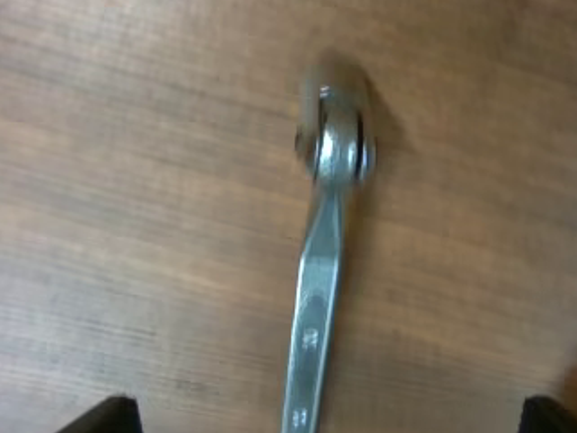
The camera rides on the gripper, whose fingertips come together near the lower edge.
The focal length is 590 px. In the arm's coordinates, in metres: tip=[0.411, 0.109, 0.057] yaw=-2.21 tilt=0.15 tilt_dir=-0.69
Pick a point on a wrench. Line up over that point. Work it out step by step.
Wrench: pixel (331, 142)
Where the gripper would land: (329, 274)
Offset right in the image ≈ 0.000 m
Offset up in the image ≈ 0.040 m
Image right, in the arm's axes = (cos(yaw), sin(yaw)) = (cos(-2.21), sin(-2.21)) = (-0.597, -0.803)
Image up, in the arm's axes = (-sin(yaw), cos(yaw)) = (0.803, -0.597)
Move = offset right × image right + offset up × image up = 0.000 × (-0.597, -0.803) + 0.040 × (0.803, -0.597) = (0.032, -0.024) m
Goal = tip + move = (0.411, 0.109) + (0.032, -0.024) = (0.443, 0.085) m
Length of the move = √(0.032² + (-0.024)²) = 0.040 m
Lined up before moving (within 0.02 m)? 0.040 ≥ 0.02, so no
